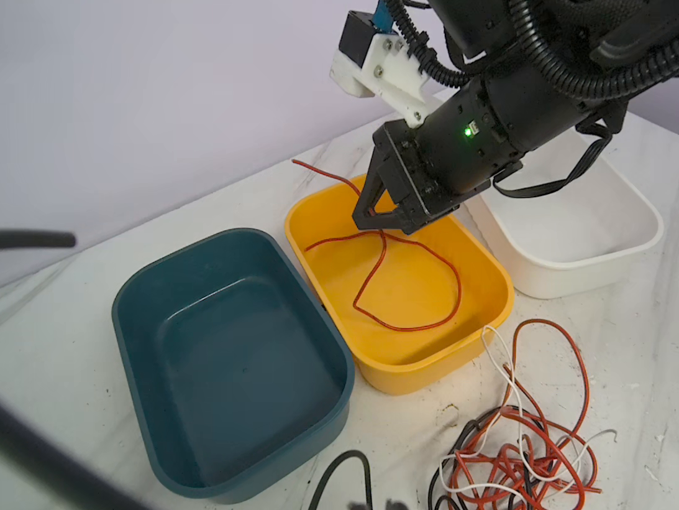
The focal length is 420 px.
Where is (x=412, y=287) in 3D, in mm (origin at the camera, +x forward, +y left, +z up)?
(462, -83, -34)

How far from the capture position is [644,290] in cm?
42.1

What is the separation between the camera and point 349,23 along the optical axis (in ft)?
1.01

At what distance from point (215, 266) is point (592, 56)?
393 millimetres

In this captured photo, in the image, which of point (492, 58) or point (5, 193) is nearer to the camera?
point (492, 58)

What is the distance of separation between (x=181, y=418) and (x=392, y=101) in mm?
315

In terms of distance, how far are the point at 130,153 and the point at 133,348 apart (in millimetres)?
285

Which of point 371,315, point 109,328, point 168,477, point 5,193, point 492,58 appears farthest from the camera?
point 5,193

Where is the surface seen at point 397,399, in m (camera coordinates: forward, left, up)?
(0.380, -0.055, -0.127)

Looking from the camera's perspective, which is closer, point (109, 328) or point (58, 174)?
point (109, 328)

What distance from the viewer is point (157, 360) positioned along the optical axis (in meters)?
0.43

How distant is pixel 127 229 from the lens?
63.3 centimetres

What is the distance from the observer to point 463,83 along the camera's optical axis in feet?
0.86

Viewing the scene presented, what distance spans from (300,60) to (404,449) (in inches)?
20.18

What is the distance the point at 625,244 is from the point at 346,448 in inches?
14.43

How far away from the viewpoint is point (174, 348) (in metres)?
0.45

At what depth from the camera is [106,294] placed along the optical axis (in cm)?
52.2

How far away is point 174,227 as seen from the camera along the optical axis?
589mm

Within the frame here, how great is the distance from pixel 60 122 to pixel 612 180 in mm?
636

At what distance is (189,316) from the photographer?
474 millimetres

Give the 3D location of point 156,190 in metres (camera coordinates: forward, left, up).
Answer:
(0.626, 0.252, 0.081)

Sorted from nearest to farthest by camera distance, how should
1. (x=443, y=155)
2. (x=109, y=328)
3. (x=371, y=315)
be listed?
(x=443, y=155), (x=371, y=315), (x=109, y=328)

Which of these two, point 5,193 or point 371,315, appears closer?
point 371,315
